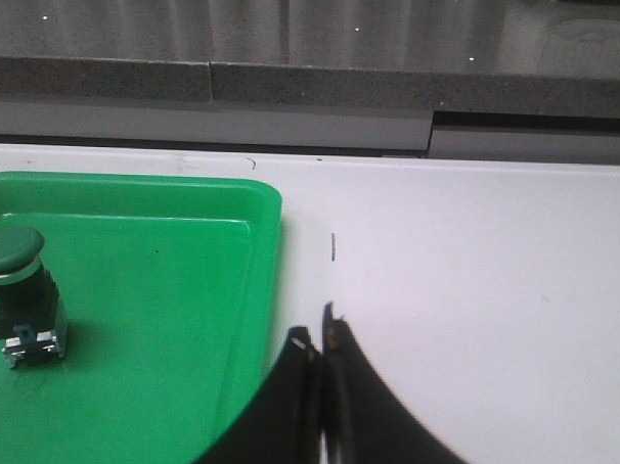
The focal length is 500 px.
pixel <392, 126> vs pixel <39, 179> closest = pixel <39, 179>
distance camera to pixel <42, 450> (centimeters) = 24.9
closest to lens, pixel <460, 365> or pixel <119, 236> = pixel <460, 365>
